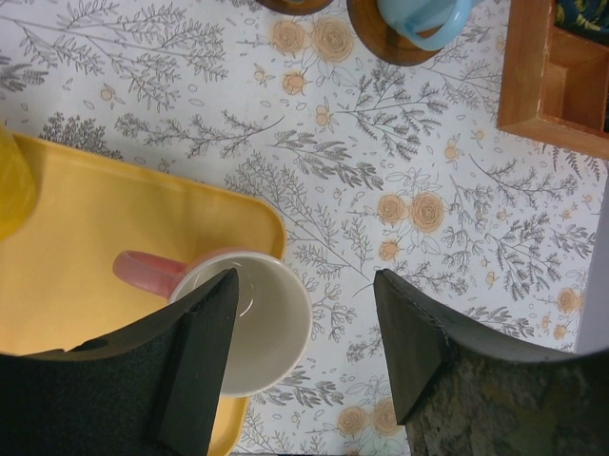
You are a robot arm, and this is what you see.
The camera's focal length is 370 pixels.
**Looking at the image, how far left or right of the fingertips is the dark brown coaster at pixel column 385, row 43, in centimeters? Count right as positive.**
6.9

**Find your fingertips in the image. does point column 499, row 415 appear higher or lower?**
lower

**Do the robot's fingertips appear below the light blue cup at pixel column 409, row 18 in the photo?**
yes

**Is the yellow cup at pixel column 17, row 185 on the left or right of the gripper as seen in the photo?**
left

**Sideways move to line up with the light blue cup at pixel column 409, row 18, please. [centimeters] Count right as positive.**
8.3

